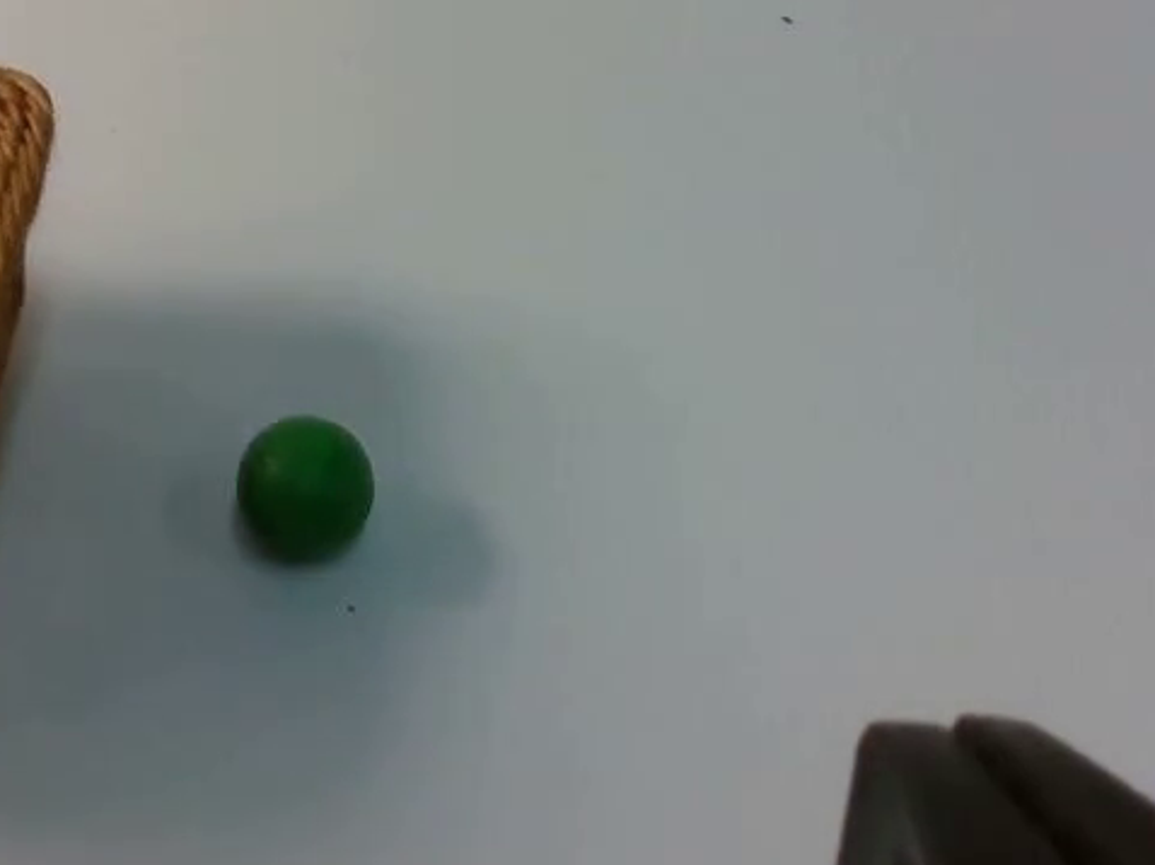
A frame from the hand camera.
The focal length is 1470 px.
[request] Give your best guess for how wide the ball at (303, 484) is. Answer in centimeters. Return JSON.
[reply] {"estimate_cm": 4.3}
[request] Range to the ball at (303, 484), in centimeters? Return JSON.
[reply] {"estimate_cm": 45.0}
